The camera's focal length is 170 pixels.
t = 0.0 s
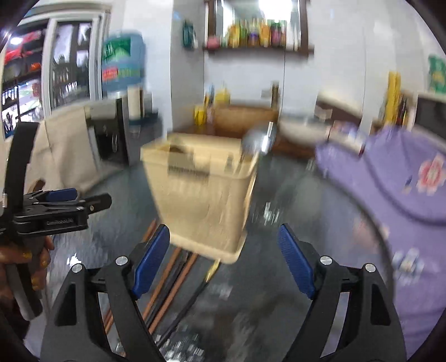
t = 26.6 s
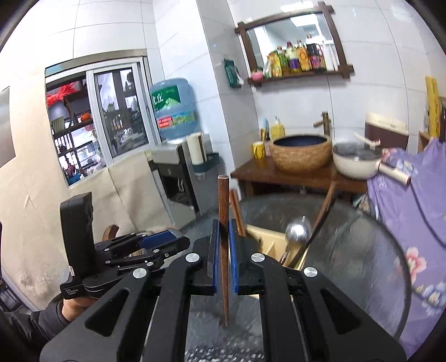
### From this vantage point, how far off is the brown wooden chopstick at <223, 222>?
12.6 cm

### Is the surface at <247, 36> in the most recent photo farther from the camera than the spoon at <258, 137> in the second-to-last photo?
Yes

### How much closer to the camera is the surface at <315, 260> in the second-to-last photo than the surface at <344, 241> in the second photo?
30.9 cm

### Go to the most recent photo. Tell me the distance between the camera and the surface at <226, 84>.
97.3 cm

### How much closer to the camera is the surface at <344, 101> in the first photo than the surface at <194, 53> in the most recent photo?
18.4 cm

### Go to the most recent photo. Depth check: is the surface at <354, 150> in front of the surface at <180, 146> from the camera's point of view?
Yes

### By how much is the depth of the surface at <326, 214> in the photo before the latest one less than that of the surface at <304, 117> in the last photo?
71.5 cm

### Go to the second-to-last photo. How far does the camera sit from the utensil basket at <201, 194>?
18.7 cm

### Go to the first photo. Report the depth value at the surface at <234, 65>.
102.1 cm

